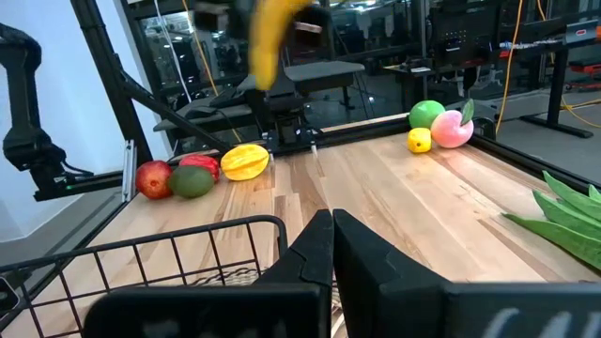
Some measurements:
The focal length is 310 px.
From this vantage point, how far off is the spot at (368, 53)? Estimated at 352.1 centimeters.
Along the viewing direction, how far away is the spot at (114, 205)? I'd estimate 64.0 centimeters.
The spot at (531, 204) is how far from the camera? It's about 39.9 centimeters away.
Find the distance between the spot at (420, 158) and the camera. About 59.9 centimeters.
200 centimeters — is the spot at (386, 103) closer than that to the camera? no
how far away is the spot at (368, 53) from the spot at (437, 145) They're about 318.0 centimeters apart.
